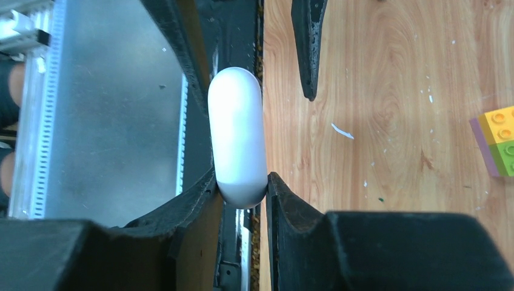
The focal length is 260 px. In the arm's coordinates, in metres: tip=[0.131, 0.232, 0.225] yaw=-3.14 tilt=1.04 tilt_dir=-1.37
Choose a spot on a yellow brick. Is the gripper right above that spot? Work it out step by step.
Yellow brick: at (495, 120)
Spot straight below the gripper: (303, 176)
Error right in the image ~ 0.192 m
Error up in the image ~ 0.053 m
Image right, in the arm's axes = (cos(yaw), sin(yaw)) = (cos(-3.14), sin(-3.14)) = (-1.000, -0.002)
Image up, in the arm's axes = (-sin(yaw), cos(yaw)) = (0.002, -1.000)
Move = error right * image right + error up * image up = 0.192 * (-1.000, -0.002) + 0.053 * (0.002, -1.000) = (-0.192, -0.053) m
Target = tip + move = (0.131, 0.232) + (-0.192, -0.053) = (-0.061, 0.179) m
Distance to move = sqrt((-0.192)**2 + (-0.053)**2) = 0.199 m
Lined up (within 0.02 m)? 0.199 >= 0.02, so no
